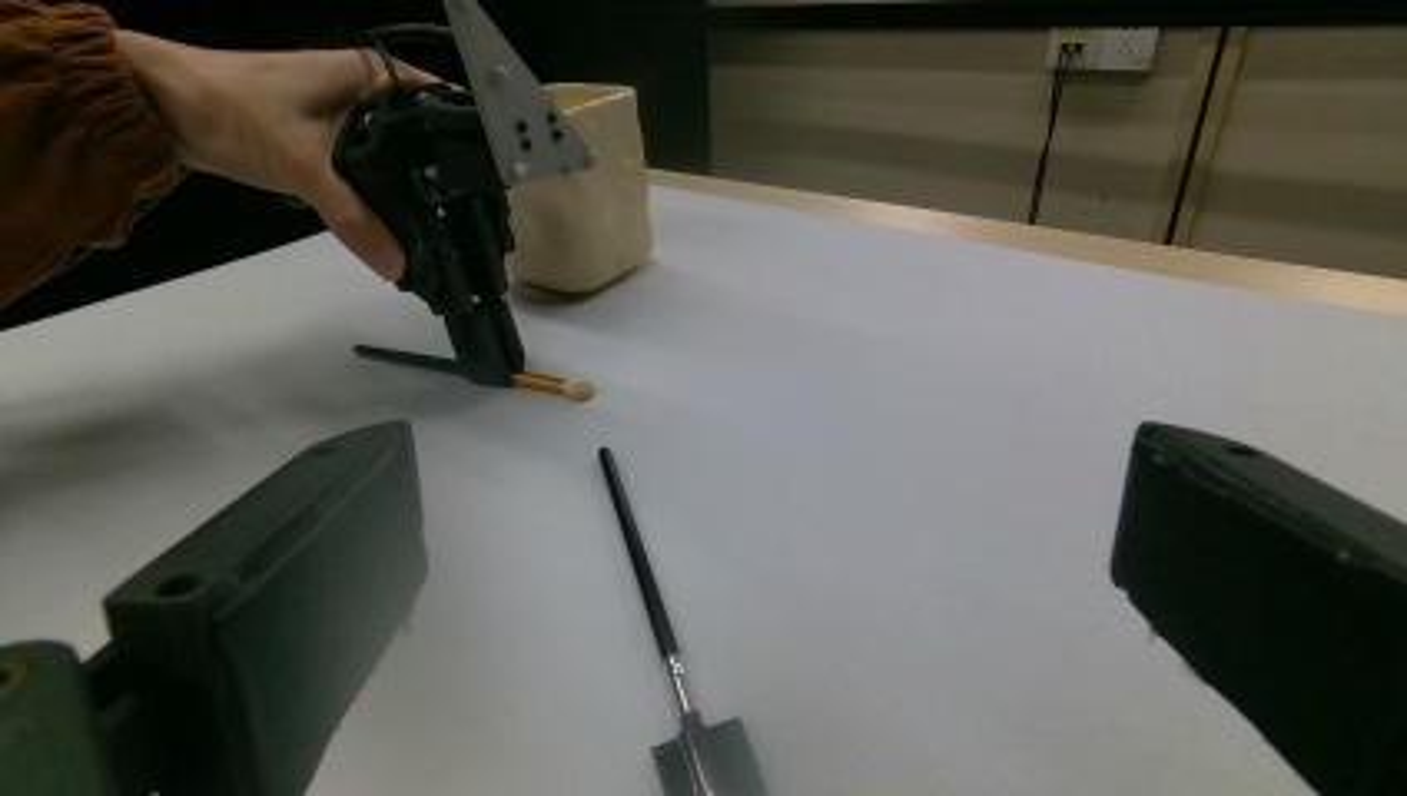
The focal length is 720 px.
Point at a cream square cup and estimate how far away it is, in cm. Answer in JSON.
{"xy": [579, 220], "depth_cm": 41.9}
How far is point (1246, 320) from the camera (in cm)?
35.2
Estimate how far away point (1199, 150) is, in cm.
124.0
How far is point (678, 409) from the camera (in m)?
0.331
